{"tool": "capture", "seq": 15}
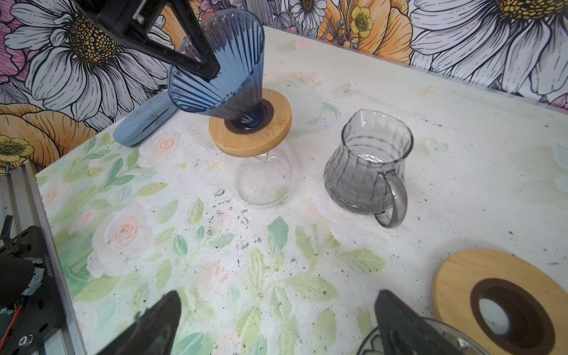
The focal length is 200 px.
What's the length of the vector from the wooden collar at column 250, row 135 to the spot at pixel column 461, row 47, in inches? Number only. 18.4
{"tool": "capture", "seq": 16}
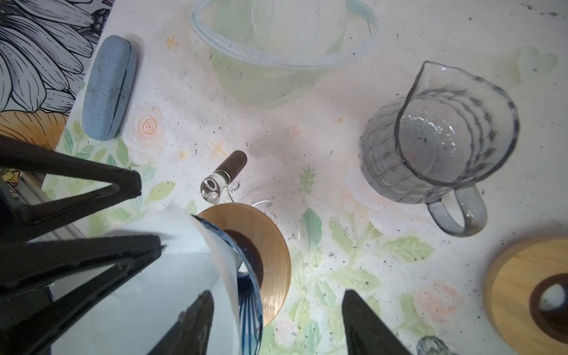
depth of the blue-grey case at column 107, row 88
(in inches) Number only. 12.3
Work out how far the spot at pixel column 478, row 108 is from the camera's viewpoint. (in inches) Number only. 6.3
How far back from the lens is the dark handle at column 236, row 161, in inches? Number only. 9.0
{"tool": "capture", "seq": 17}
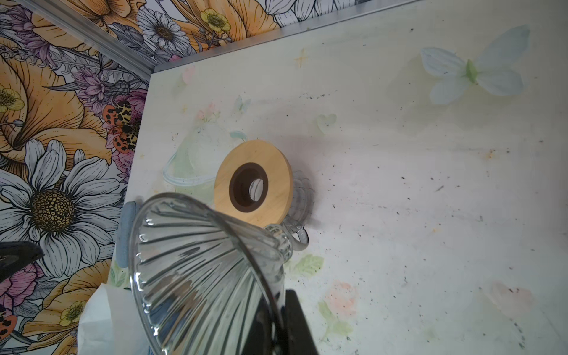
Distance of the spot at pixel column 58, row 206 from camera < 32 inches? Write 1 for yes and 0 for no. 1
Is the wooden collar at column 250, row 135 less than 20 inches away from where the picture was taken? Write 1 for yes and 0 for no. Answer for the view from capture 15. 1
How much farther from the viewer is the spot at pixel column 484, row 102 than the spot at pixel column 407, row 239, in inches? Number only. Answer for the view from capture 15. 3.8
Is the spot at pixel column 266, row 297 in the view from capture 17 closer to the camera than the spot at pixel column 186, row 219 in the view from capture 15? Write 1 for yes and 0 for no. 1
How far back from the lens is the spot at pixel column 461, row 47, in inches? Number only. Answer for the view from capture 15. 15.2
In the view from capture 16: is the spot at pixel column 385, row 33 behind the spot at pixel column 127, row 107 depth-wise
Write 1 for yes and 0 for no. 0
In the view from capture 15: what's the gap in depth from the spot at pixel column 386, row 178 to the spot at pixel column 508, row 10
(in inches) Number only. 4.4
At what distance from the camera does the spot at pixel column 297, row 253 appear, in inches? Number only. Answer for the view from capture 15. 10.6
